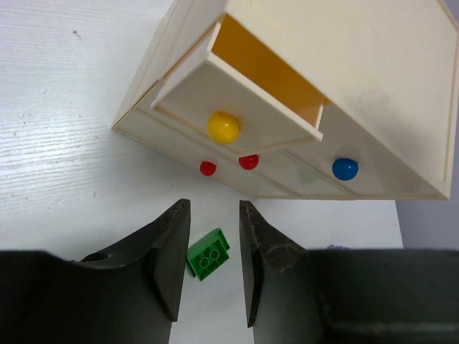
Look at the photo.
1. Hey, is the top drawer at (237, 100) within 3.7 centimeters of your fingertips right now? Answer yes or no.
No
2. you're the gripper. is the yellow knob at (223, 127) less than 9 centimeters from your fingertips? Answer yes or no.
Yes
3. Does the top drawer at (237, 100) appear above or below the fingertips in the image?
Above
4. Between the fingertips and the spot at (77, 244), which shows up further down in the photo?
The spot at (77, 244)
